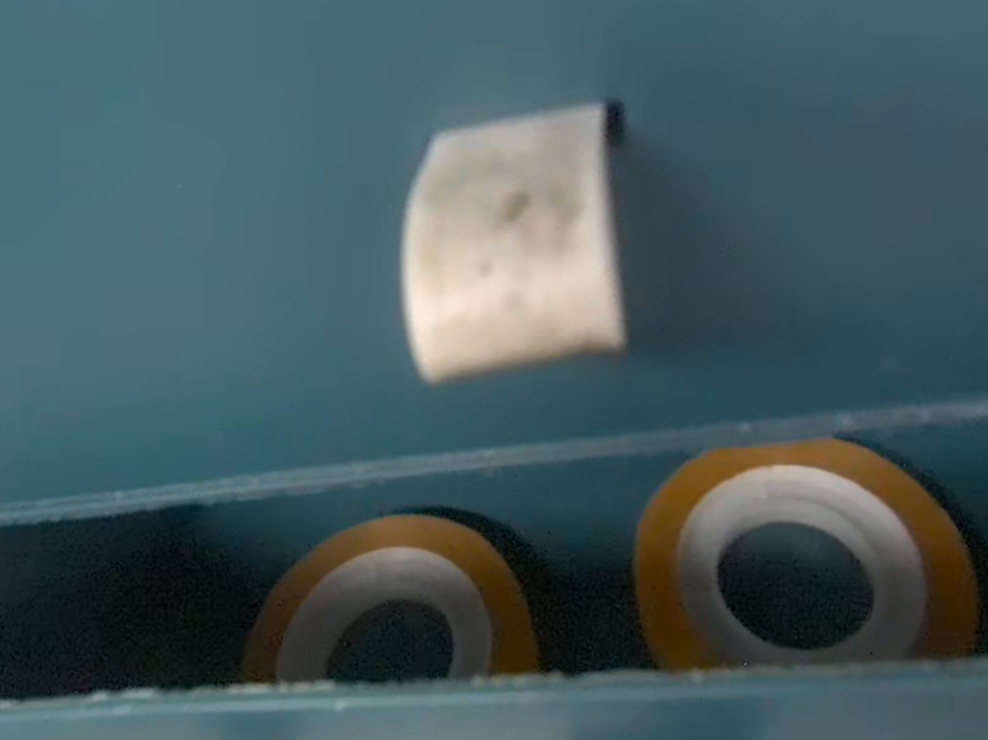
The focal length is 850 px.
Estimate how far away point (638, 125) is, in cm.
6.0
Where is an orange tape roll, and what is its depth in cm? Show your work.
Location: (911, 622)
Endpoints: (636, 560), (964, 544)
Size in the image = sqrt((964 - 636)**2 + (560 - 544)**2) = 328 px
Actual size ~ 5.3 cm
Depth = focal length * actual size / size in the image = 850 * 5.3 / 328 = 13.7 cm
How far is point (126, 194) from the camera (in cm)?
6.7
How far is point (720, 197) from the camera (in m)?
0.063
